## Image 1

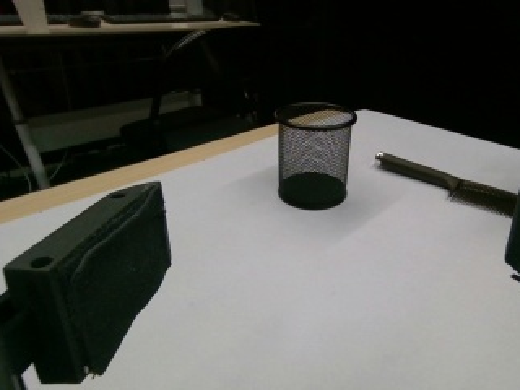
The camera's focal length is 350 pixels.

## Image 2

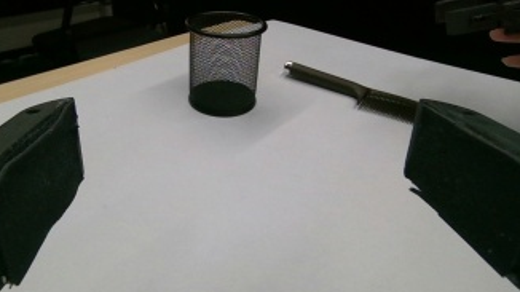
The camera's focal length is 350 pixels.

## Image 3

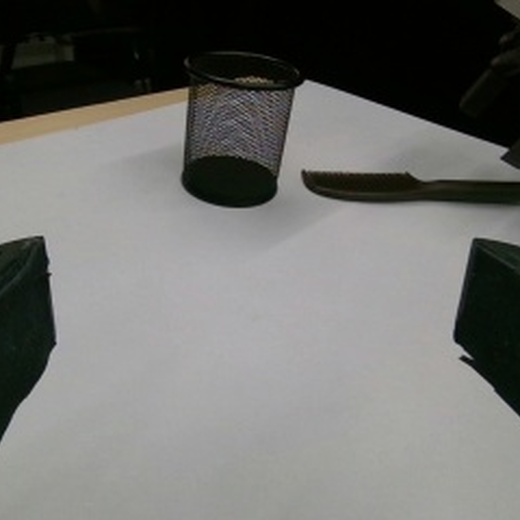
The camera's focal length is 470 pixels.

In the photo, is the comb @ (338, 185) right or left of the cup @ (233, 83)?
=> right
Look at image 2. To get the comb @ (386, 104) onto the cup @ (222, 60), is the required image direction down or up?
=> up
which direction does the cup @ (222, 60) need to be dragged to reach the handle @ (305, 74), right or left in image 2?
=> right
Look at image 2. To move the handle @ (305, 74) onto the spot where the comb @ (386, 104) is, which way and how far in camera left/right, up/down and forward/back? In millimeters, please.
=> 87 millimeters to the right, 43 millimeters down, 53 millimeters back
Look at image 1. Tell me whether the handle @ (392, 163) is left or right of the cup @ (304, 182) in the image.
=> right
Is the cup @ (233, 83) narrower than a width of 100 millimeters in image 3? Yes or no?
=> yes
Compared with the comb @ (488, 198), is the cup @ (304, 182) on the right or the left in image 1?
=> left
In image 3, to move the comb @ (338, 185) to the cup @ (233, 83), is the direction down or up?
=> up
